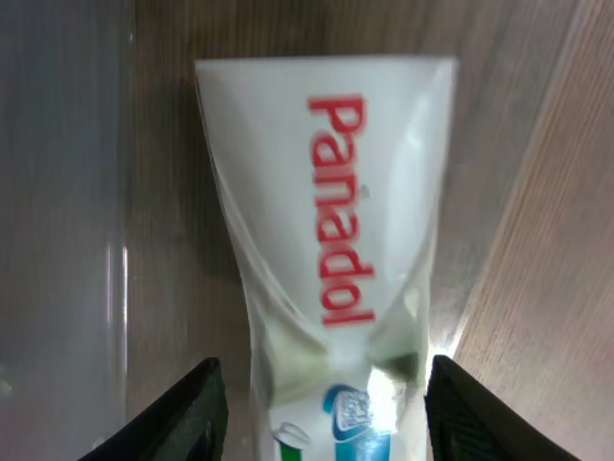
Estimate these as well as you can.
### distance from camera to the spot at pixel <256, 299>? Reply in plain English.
9.1 centimeters.

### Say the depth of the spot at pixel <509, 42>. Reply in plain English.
It's about 10.9 centimeters away.

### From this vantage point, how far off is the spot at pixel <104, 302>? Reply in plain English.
Estimated at 13.1 centimeters.

